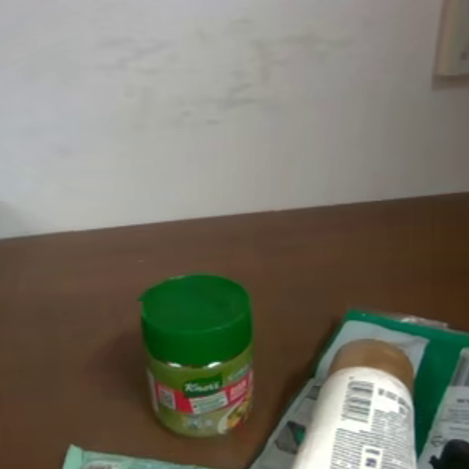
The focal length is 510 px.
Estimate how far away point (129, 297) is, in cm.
47.6
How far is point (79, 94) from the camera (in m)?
0.553
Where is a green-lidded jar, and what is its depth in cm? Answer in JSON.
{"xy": [196, 306], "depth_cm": 29.7}
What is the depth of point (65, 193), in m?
0.608
